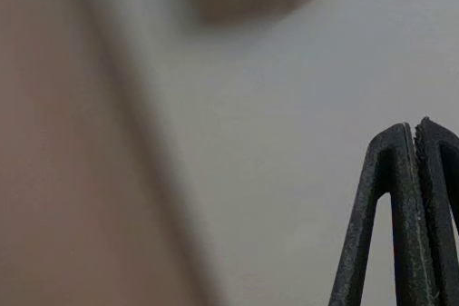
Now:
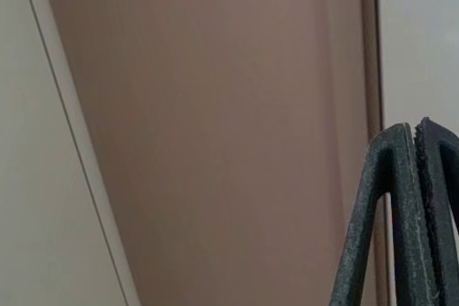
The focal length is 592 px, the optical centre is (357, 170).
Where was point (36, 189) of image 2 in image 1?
out of view
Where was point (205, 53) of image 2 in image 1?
out of view
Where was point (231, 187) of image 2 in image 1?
out of view
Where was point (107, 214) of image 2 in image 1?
out of view
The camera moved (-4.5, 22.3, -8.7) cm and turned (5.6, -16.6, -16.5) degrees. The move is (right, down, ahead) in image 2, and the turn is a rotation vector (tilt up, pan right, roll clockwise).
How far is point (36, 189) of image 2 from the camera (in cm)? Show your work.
Match in image 1: out of view, so can't triangulate
Depth ~ 47.8 cm
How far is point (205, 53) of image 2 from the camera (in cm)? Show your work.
Match in image 1: out of view, so can't triangulate
Depth ~ 57.8 cm
